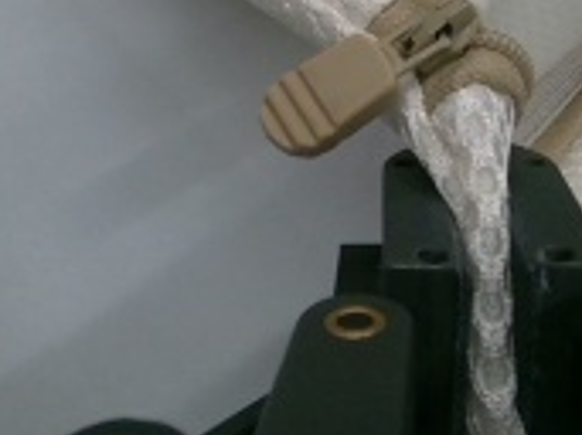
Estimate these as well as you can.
> Between the surface at (x=485, y=280) and the surface at (x=134, y=368), what's closest to the camera?
the surface at (x=485, y=280)
> How far into the scene is the surface at (x=188, y=280), counting from the camera?
12.6 cm
> Can you tell if the surface at (x=376, y=144) is more than 30 cm away from the camera? Write 1 for yes and 0 for no.
0
> depth check: the surface at (x=362, y=314) beyond the surface at (x=325, y=263)? Write 1 for yes and 0 for no.
0
> i need the depth for the surface at (x=532, y=263)
7.7 cm
